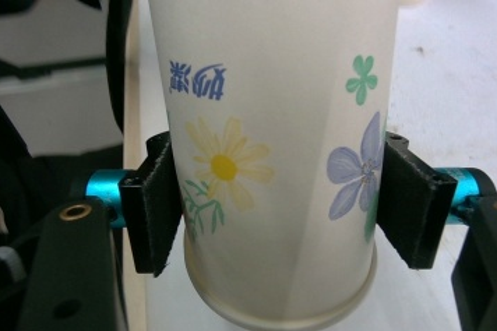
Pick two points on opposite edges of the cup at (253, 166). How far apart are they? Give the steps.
Real size ≈ 5.7 cm
Edges: (175, 166), (381, 166)
Apparent size = 381 - 175 = 206 px
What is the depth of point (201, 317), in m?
0.151
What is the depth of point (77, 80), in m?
1.298
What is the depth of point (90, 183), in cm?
7.8
